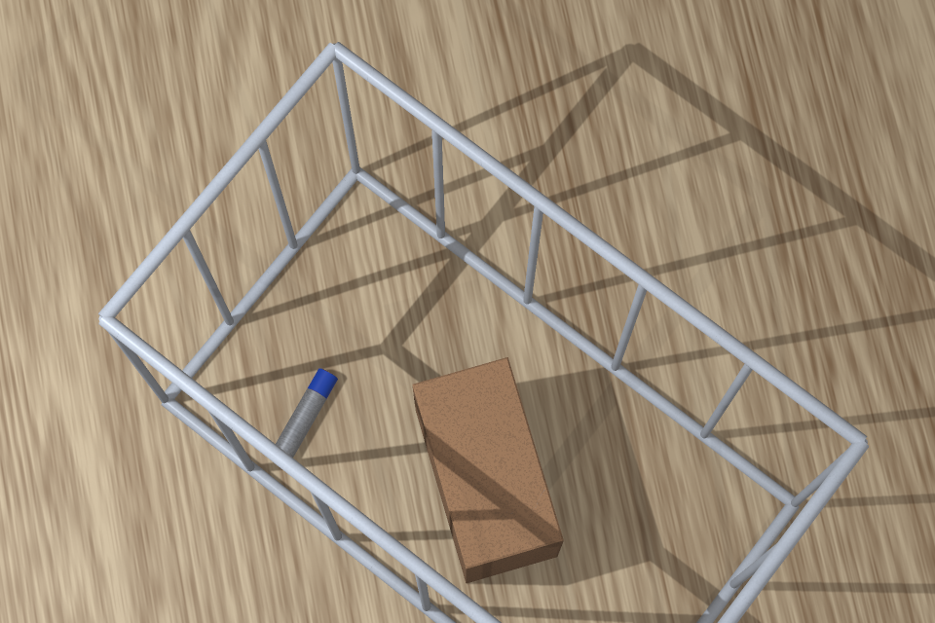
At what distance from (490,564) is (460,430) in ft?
0.197

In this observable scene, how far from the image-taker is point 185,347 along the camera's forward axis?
3.145ft

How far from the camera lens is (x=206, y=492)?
0.942m

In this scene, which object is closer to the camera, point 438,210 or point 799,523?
point 799,523

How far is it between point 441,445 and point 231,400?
4.85 inches

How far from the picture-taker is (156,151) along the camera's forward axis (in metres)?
0.982

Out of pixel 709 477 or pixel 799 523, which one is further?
pixel 709 477

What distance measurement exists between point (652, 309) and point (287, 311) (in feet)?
0.573

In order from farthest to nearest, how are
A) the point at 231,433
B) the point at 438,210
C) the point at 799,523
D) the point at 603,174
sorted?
the point at 603,174, the point at 438,210, the point at 231,433, the point at 799,523

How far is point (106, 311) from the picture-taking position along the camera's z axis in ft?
2.575

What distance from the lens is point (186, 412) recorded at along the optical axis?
94.5 centimetres

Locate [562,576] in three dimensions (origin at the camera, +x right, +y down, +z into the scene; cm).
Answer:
(4.4, 12.3, 93.3)

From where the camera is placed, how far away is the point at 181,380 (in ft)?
2.554

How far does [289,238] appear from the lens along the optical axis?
37.24 inches

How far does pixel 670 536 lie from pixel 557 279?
0.134m

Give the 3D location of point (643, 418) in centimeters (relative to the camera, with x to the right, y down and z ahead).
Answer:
(8.3, 5.1, 95.1)

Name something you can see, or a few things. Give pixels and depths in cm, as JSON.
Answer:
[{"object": "box", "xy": [487, 470], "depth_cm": 88.1}]

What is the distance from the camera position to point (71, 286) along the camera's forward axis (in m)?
0.966
